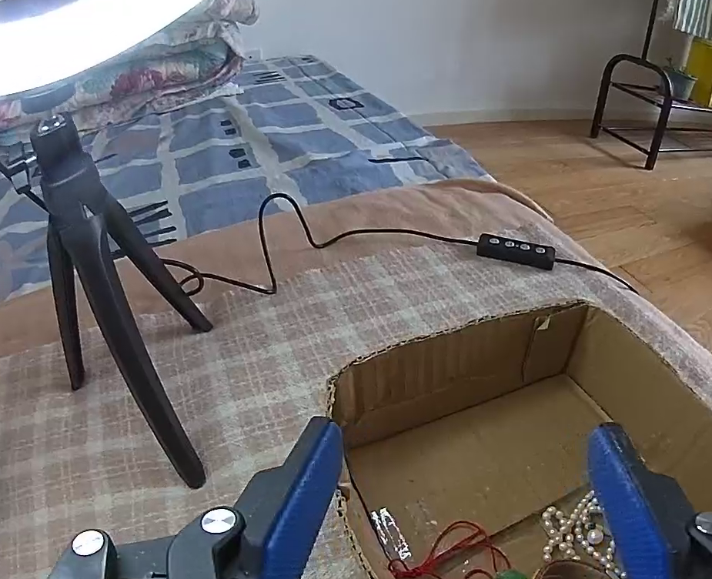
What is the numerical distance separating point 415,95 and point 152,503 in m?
1.607

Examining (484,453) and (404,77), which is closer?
(484,453)

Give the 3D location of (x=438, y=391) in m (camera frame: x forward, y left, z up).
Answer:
(0.252, -0.044, -0.055)

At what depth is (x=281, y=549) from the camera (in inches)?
2.99

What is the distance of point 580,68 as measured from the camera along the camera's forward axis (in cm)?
169.7

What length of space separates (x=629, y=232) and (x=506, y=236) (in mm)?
853

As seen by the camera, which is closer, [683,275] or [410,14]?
[683,275]

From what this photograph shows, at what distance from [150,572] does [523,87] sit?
195.8 centimetres

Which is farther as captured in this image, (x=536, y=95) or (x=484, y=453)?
(x=536, y=95)

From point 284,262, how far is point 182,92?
0.700 meters

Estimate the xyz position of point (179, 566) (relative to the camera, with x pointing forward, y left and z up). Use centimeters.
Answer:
(6.6, 3.2, -4.5)

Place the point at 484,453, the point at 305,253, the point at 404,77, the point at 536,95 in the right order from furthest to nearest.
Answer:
1. the point at 536,95
2. the point at 404,77
3. the point at 305,253
4. the point at 484,453

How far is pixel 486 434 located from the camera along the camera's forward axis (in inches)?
9.84

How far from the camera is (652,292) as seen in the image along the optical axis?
871 mm

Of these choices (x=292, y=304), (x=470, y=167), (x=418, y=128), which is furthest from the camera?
(x=418, y=128)

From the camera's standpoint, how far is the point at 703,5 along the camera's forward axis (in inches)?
47.04

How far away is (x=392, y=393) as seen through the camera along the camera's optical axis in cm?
24.1

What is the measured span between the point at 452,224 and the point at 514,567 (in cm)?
32.5

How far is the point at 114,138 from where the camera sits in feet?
2.569

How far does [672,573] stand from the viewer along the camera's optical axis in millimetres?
54

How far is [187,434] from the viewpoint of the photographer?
0.887 ft

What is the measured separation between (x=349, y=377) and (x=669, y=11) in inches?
70.95

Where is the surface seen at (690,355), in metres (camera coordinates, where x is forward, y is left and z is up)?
(0.287, -0.246, -0.049)
